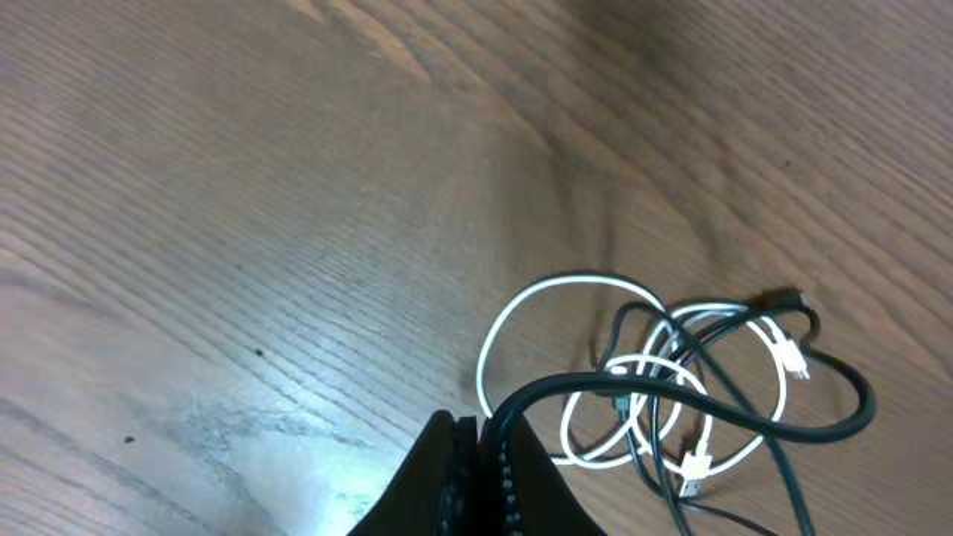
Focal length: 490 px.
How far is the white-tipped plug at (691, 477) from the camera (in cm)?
28.0
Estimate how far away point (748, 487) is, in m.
0.270
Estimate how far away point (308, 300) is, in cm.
24.8
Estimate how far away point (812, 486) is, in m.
0.273
